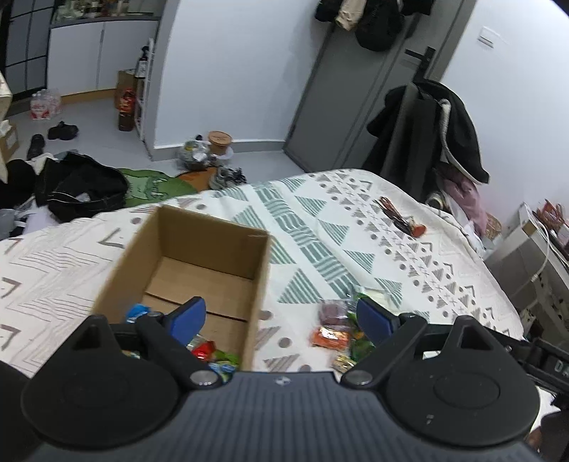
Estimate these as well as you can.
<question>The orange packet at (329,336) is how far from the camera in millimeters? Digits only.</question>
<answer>330</answer>
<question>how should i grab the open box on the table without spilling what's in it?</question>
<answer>grip a side wall, keep it level</answer>
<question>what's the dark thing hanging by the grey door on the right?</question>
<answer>it looks like a dark jacket or coat hanging up.</answer>
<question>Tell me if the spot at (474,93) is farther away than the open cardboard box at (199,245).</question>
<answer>yes</answer>
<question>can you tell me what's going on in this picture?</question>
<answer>a black two-fingered gripper is over a table with a patterned cloth, an open brown box and a few small colorful packets, with a door, hanging clothes and a cluttered floor behind it.</answer>
